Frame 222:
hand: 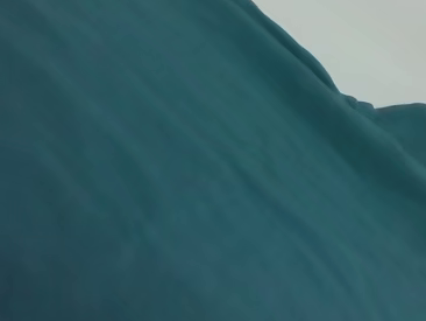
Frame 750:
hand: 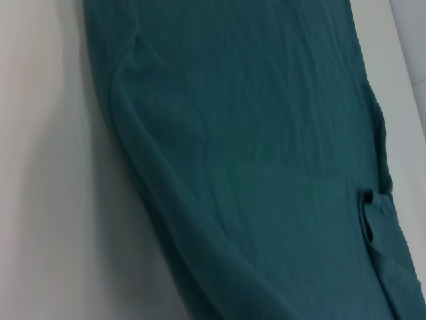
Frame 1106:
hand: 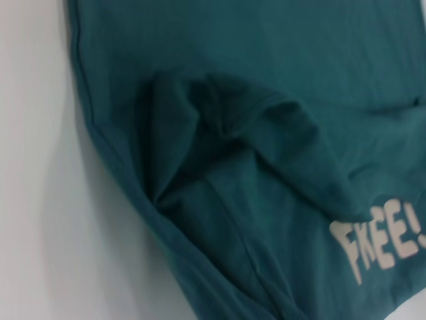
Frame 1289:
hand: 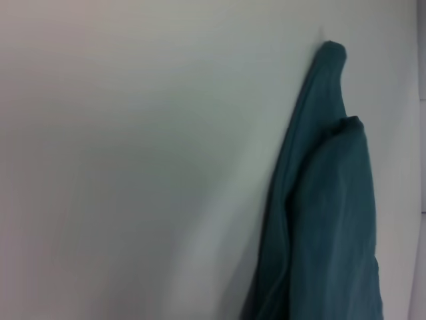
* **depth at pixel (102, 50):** 11.2 centimeters
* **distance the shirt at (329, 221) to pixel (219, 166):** 8.3 centimeters
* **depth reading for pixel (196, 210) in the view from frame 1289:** 15.7 centimeters
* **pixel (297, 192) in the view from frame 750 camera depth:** 36.3 centimeters
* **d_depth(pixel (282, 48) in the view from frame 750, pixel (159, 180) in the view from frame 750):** 20.0 centimeters
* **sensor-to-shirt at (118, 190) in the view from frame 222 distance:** 34.6 centimeters
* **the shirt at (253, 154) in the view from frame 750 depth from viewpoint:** 32.7 centimeters
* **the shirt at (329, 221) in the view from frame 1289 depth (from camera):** 21.9 centimeters
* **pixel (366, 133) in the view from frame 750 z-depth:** 55.5 centimeters
